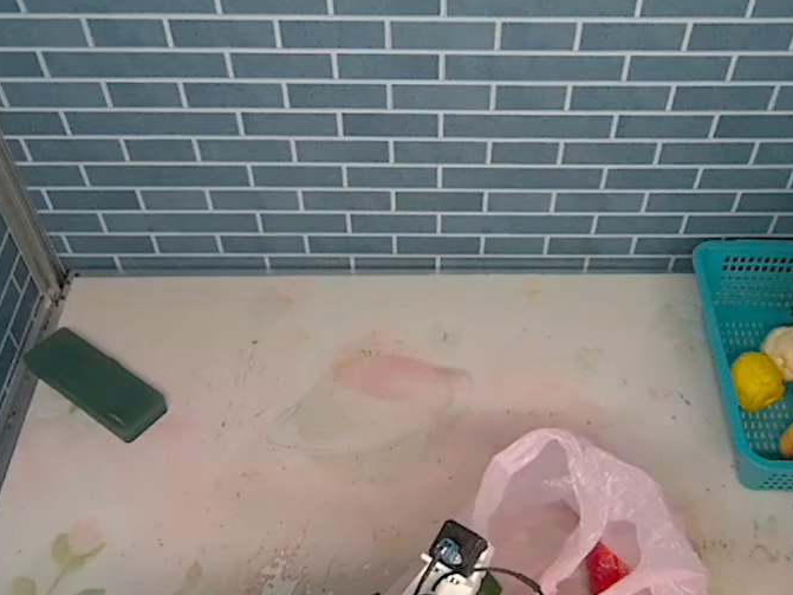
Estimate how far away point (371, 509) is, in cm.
101.0
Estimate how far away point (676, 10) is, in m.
0.97
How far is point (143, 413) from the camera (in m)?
1.06
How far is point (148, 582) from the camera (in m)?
0.94
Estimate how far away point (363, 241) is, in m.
1.25
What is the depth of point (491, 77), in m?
1.04
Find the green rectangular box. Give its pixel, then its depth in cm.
(89, 381), 111.0 cm
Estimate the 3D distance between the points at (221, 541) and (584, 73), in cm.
68.5
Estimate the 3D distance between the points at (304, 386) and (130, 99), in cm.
41.0
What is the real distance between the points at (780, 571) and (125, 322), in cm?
88.3
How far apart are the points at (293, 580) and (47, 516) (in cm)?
30.4
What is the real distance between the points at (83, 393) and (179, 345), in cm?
13.3
